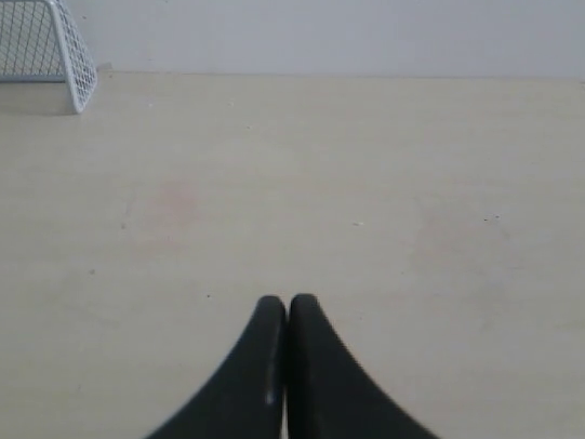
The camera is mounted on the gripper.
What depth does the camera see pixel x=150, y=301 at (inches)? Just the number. 14.3
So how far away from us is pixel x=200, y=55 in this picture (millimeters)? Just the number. 653
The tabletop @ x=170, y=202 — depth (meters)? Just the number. 0.450
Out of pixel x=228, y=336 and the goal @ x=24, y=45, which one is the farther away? goal @ x=24, y=45
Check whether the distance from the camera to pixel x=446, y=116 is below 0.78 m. yes
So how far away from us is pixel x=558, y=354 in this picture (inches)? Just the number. 13.2
